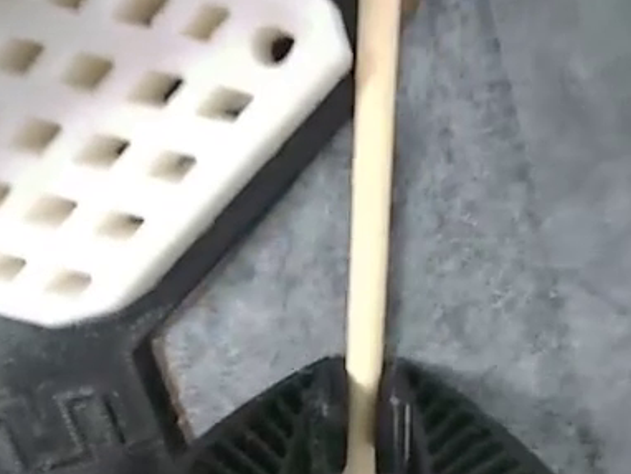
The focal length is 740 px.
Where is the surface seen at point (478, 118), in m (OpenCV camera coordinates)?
(0.023, -0.017, 0.107)

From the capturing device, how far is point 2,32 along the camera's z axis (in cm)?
10.2

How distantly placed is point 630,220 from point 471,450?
0.041 metres

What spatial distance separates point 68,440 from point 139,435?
11 mm

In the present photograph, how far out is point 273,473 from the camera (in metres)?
0.101

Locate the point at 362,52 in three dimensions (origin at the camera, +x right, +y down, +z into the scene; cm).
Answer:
(0.7, -2.5, 10.3)

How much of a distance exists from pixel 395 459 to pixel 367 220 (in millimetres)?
35

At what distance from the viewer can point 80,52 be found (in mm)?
101

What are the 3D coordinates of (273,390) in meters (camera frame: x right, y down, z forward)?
(-0.006, 0.023, 0.112)

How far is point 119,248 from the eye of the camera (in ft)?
0.331

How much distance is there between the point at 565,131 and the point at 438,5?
2.5 centimetres

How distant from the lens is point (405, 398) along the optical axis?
0.355ft

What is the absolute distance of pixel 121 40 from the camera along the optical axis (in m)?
0.100

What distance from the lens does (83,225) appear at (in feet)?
0.333

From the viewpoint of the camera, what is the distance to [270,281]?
11.7cm

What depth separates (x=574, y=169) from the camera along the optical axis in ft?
0.346
